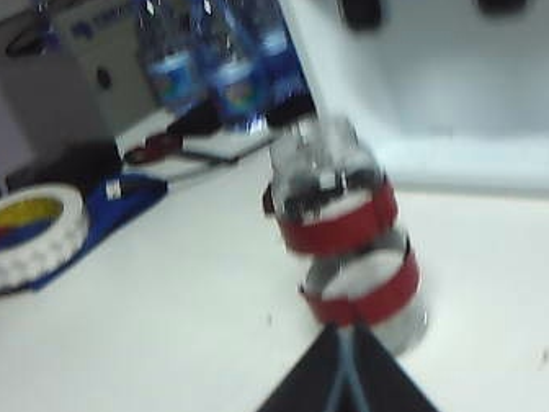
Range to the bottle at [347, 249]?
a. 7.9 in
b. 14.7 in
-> b
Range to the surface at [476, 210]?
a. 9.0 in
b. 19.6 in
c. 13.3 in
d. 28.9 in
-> b
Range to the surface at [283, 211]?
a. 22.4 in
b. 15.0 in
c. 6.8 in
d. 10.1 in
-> b
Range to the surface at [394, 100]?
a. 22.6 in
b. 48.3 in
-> a
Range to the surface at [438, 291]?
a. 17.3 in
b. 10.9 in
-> a
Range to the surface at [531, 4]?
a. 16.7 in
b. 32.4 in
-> a
